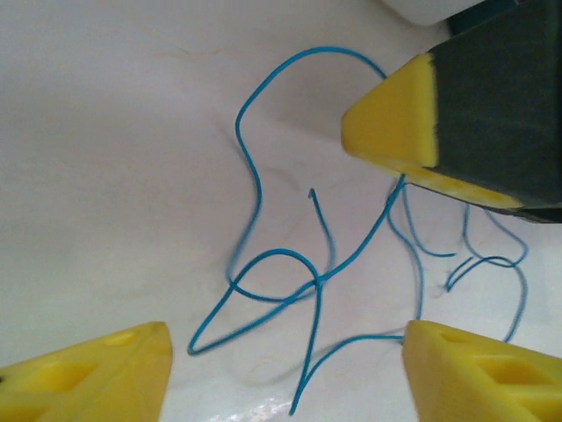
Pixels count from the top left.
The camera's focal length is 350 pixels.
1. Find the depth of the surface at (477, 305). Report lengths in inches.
It's about 10.5 inches away.
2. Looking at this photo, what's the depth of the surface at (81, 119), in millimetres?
117 millimetres.
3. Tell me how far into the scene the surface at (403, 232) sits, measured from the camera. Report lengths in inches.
That's 8.7 inches.
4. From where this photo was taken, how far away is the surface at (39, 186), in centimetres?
Its depth is about 10.8 centimetres.
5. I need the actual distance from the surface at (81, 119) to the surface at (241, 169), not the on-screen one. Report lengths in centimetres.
Straight line: 6.4 centimetres.
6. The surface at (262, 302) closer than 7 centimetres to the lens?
no
